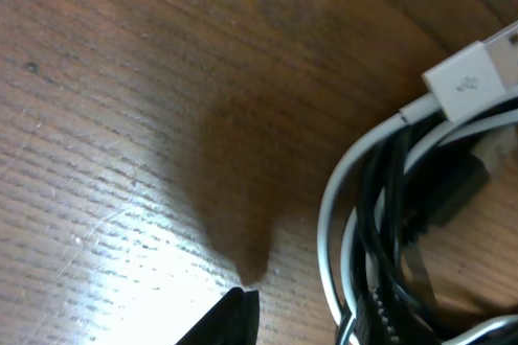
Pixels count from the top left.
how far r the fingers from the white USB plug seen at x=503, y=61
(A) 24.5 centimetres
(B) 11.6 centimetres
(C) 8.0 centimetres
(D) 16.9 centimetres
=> (C)
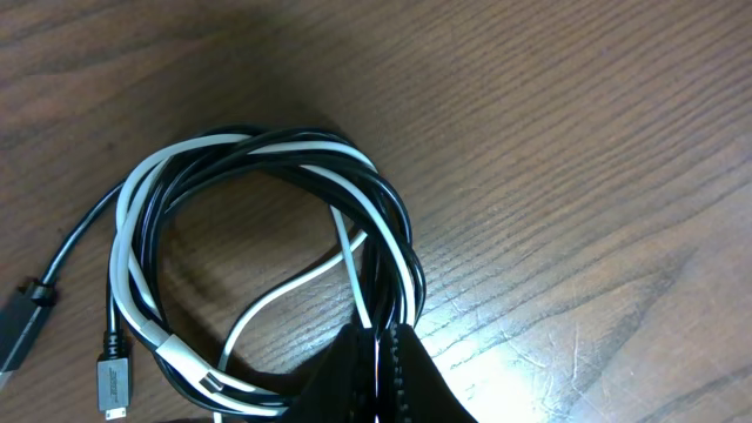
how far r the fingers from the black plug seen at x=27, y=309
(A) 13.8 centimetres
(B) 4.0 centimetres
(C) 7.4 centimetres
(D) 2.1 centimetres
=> (A)
